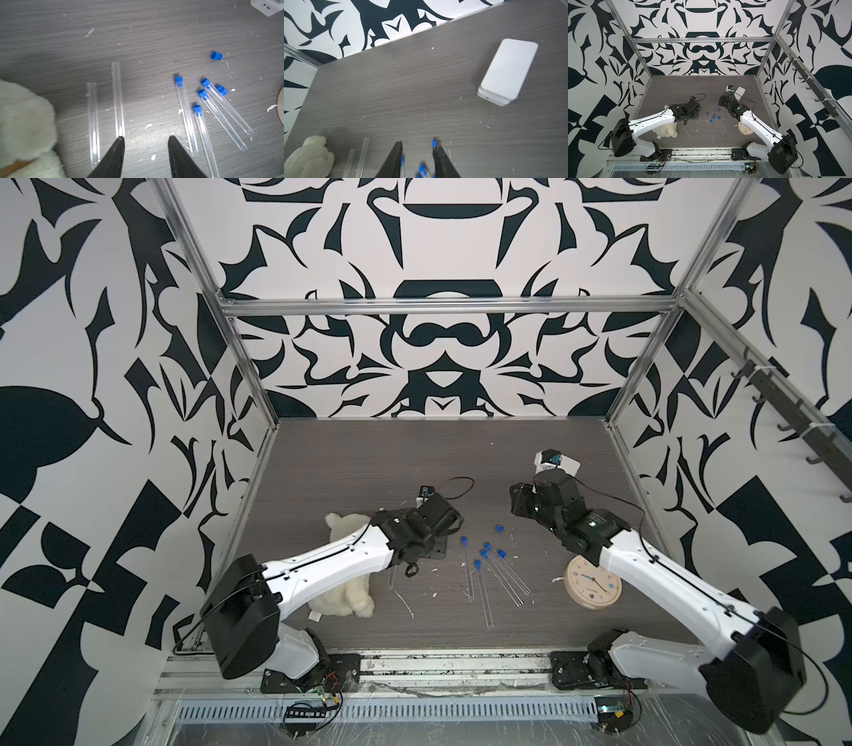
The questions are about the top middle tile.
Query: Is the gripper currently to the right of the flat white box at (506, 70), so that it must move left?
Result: no
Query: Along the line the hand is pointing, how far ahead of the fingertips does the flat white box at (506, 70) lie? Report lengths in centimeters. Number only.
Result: 15.4
